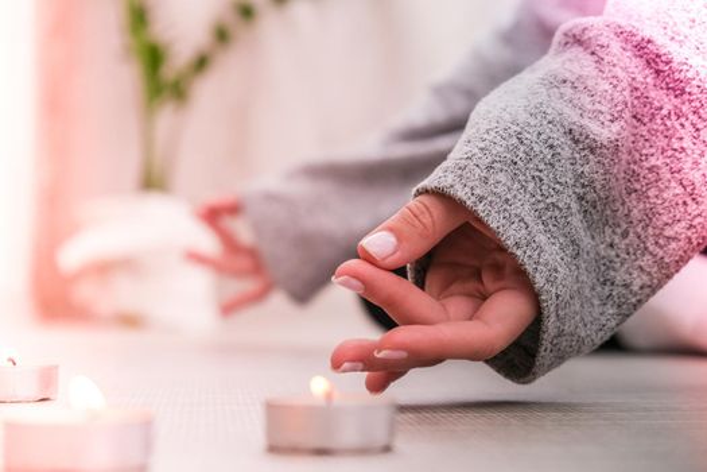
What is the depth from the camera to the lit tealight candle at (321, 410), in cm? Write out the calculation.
Edges: (264, 414), (395, 414)
Real size across the line of sight ~ 4.0 cm
Size in pixels = 395 - 264 = 131 px
Focal length ~ 1790 px
Distance from the camera = focal length * real size / size in pixels = 1790 * 4.0 / 131 = 54.7 cm
